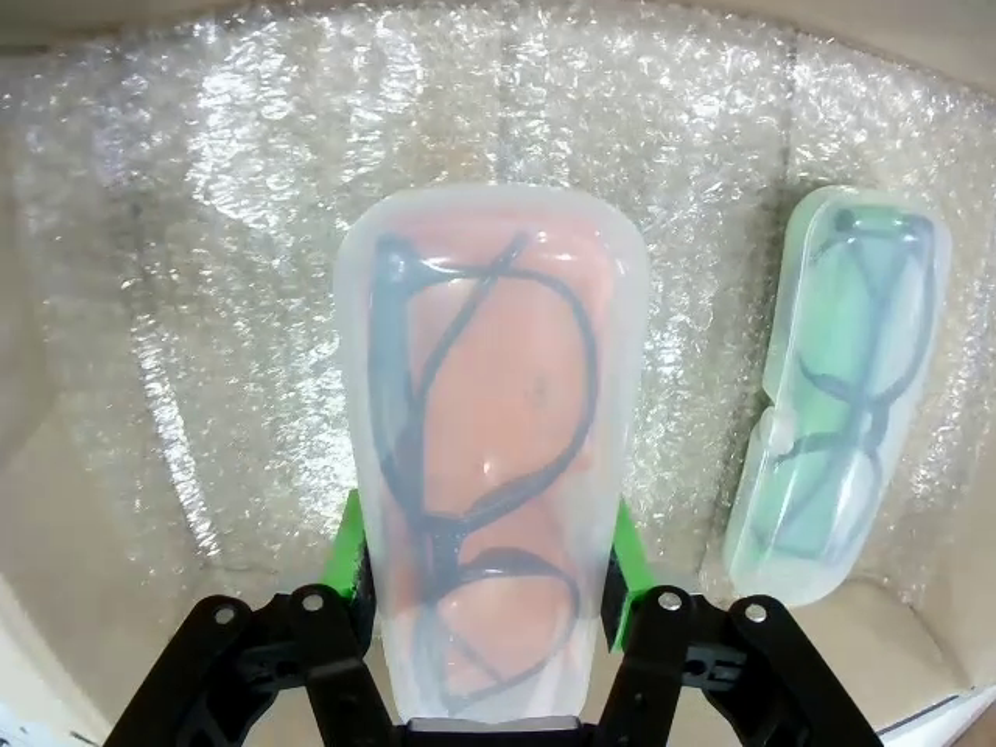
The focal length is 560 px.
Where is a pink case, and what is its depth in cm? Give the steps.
Pixel: (490, 452)
Endpoints: (354, 454), (624, 454)
Apparent size = 624 − 354 = 270 px
Real size ≈ 5.6 cm
Depth = focal length × real size / apparent size = 560 × 5.6 / 270 = 11.6 cm
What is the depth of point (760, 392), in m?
0.189
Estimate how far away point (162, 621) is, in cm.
17.2
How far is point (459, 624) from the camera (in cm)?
12.4
